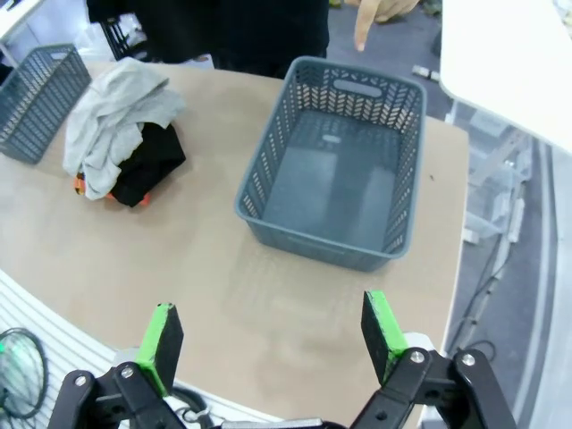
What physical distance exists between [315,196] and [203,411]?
44.6cm

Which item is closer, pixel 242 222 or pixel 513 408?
pixel 242 222

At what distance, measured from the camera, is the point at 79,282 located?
502 mm

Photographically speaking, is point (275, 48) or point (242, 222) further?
point (275, 48)

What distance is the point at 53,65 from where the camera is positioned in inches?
26.73

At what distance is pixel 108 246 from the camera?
1.723ft

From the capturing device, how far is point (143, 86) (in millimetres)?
472

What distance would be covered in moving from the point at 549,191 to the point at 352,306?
178.0 cm

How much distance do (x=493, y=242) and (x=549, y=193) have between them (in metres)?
0.58

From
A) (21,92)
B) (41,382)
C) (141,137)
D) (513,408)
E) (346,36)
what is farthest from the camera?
(346,36)

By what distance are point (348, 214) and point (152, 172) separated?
33.0 cm

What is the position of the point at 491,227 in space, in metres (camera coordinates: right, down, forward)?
(0.957, 0.023, 1.307)

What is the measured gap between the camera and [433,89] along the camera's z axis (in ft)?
5.68

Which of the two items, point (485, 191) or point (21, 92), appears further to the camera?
point (485, 191)

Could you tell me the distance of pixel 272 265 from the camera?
0.50 meters

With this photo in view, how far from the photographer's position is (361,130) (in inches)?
22.78

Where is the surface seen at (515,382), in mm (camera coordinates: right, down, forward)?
(1091, 763, 1129)

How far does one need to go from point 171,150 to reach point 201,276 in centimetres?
21.3

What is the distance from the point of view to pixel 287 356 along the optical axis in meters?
0.45

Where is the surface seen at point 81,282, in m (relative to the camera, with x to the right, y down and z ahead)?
(-0.368, 0.109, 0.502)

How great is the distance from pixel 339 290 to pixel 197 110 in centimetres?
44.5

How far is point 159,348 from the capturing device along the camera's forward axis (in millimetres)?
104

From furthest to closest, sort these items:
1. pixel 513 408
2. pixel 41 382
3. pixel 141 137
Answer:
pixel 513 408, pixel 41 382, pixel 141 137
